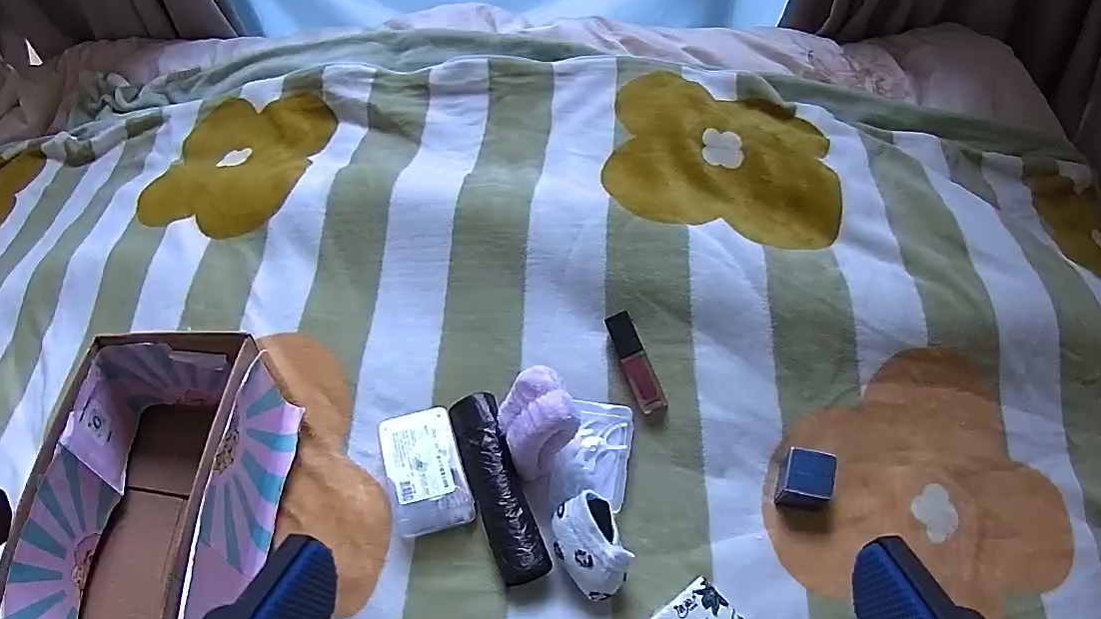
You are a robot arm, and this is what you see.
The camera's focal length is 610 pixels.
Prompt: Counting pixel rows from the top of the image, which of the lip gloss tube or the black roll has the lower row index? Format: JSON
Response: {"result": "the lip gloss tube"}

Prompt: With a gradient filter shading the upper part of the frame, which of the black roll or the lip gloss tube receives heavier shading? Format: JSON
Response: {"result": "the lip gloss tube"}

